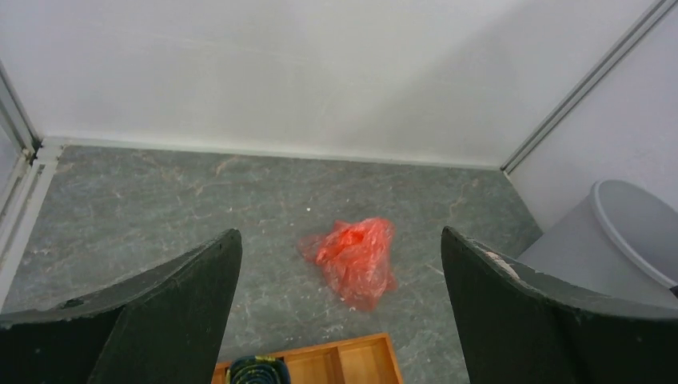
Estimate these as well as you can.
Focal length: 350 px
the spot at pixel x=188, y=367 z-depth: 10 centimetres
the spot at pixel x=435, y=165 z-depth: 96 centimetres
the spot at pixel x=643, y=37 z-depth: 75 centimetres
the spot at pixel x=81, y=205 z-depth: 59 centimetres
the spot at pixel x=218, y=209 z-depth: 67 centimetres
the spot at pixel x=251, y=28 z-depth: 59 centimetres
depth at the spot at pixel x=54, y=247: 54 centimetres
